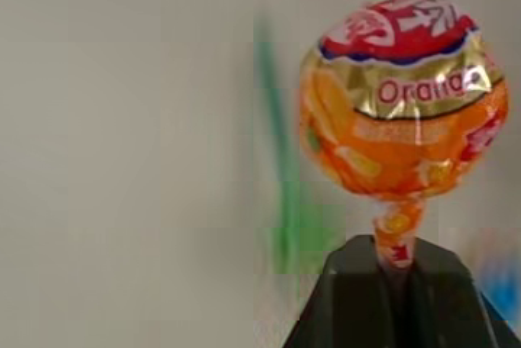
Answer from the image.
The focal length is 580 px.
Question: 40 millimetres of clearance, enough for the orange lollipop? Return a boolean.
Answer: True

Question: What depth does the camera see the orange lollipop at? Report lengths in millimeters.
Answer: Roughly 77 millimetres

